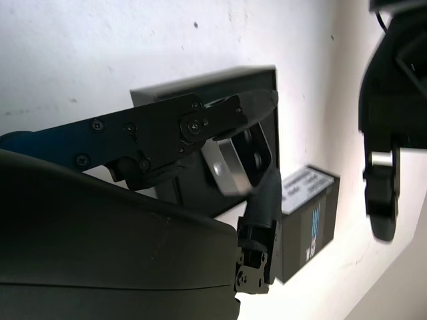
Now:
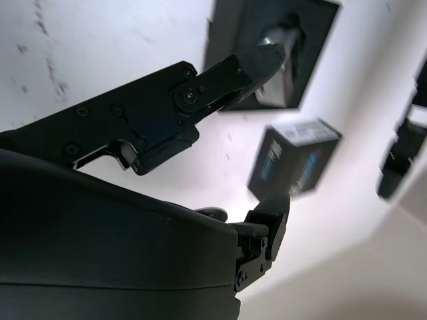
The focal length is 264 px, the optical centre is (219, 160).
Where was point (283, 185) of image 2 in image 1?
[297, 255]
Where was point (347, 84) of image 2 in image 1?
[322, 120]
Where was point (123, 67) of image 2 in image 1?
hidden
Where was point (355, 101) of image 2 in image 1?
[337, 131]
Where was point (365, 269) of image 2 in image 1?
out of view
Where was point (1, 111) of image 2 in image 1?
out of view
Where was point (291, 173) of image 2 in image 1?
[299, 240]
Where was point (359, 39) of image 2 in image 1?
[314, 75]
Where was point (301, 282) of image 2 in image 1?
out of view
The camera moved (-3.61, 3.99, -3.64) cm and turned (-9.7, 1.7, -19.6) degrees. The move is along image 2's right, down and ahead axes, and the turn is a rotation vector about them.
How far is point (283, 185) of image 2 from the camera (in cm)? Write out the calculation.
Same point in image 1: (297, 255)
Lens distortion: small
Without the rotation = (297, 255) rotated by (9.7, -1.7, 19.6) degrees = (258, 225)
Disparity in y = 225 - 185 = 40 px
Pixels from centre = 225 - 160 = 65 px
Depth = (focal length * move down - pixels from centre * move ahead) / disparity = (264 * 3.99 - 65 * (-3.64)) / 40 = (1053.36 - (-236.6)) / 40 = 1289.96 / 40 = 32.2 cm
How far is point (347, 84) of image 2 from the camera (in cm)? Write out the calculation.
Same point in image 1: (322, 120)
Lens distortion: small
Without the rotation = (322, 120) rotated by (9.7, -1.7, 19.6) degrees = (331, 111)
Disparity in y = 111 - 84 = 27 px
Pixels from centre = 111 - 160 = -49 px
Depth = (focal length * move down - pixels from centre * move ahead) / disparity = (264 * 3.99 - (-49) * (-3.64)) / 27 = (1053.36 - 178.36) / 27 = 875 / 27 = 32.4 cm
